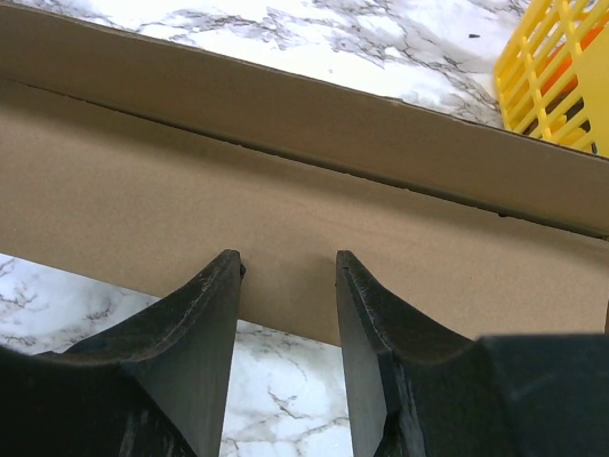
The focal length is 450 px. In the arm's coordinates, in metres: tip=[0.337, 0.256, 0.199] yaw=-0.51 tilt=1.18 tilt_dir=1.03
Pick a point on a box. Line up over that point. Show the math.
Box: pixel (104, 154)
Where the gripper would land: (285, 266)
Error right in the image ≈ -0.065 m
Error up in the image ≈ 0.038 m
Image right, in the arm's axes = (cos(yaw), sin(yaw)) = (cos(-0.51), sin(-0.51)) = (0.873, -0.488)
Image up, in the arm's axes = (-sin(yaw), cos(yaw)) = (0.488, 0.873)
Move = error right × image right + error up × image up = -0.065 × (0.873, -0.488) + 0.038 × (0.488, 0.873) = (-0.038, 0.065) m
Goal = tip + move = (0.337, 0.256) + (-0.038, 0.065) = (0.299, 0.321) m
Length of the move = √((-0.038)² + 0.065²) = 0.075 m
Lined up before moving (within 0.02 m)? 0.075 ≥ 0.02, so no
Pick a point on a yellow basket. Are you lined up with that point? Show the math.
Yellow basket: pixel (582, 64)
Where the gripper would land: (285, 266)
Error right in the image ≈ 0.176 m
Error up in the image ≈ 0.129 m
Image right, in the arm's axes = (cos(yaw), sin(yaw)) = (cos(-0.51), sin(-0.51)) = (0.873, -0.488)
Image up, in the arm's axes = (-sin(yaw), cos(yaw)) = (0.488, 0.873)
Move = error right × image right + error up × image up = 0.176 × (0.873, -0.488) + 0.129 × (0.488, 0.873) = (0.217, 0.027) m
Goal = tip + move = (0.337, 0.256) + (0.217, 0.027) = (0.554, 0.283) m
Length of the move = √(0.217² + 0.027²) = 0.219 m
Lined up (within 0.02 m)? 0.219 ≥ 0.02, so no
